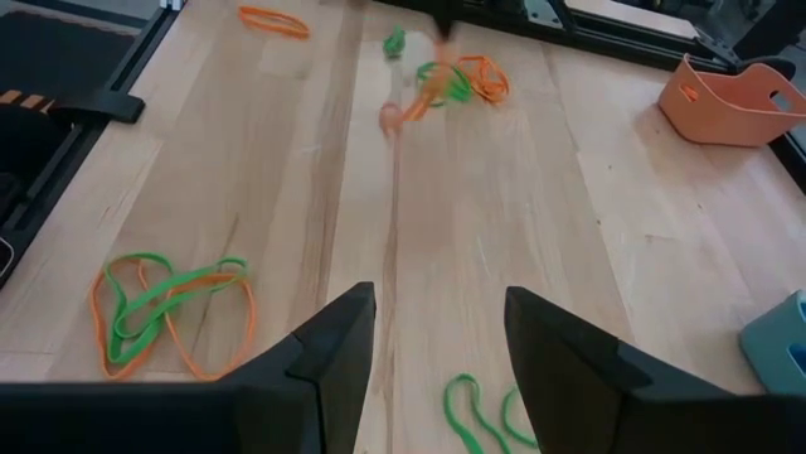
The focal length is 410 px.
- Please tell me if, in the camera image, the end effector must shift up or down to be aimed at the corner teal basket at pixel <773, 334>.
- Down.
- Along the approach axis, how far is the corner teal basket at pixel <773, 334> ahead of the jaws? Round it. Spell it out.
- Sixteen centimetres.
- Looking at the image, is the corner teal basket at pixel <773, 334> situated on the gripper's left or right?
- Right.
